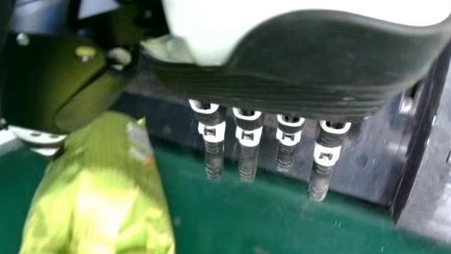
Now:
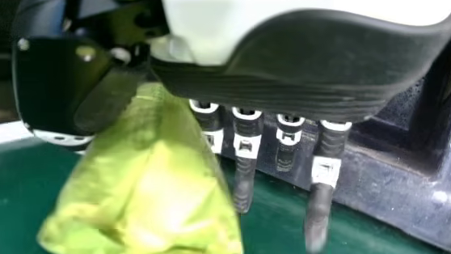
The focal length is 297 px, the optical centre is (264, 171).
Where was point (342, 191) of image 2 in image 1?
[274, 160]
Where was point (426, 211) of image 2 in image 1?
[352, 171]
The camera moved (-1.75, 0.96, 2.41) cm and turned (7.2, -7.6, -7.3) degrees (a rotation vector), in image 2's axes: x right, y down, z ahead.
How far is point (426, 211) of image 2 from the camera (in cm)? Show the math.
In image 1: (352, 171)
Lens distortion: too large to triangulate
Depth ≈ 17.9 cm
